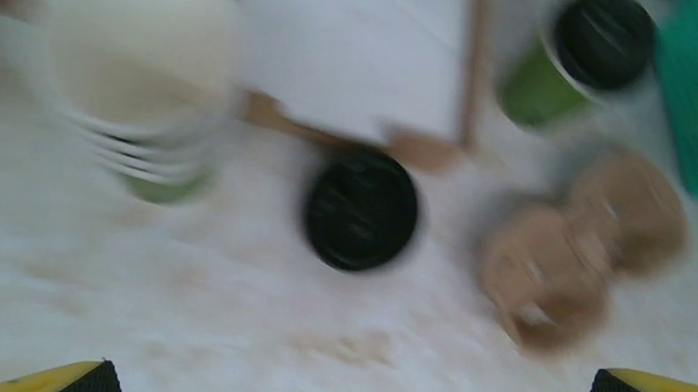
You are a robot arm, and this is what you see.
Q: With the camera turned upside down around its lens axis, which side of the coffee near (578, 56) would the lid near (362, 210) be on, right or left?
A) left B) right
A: B
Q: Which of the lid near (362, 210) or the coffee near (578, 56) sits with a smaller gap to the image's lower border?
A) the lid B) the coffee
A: A
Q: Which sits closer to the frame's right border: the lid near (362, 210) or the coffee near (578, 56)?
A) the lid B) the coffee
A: B
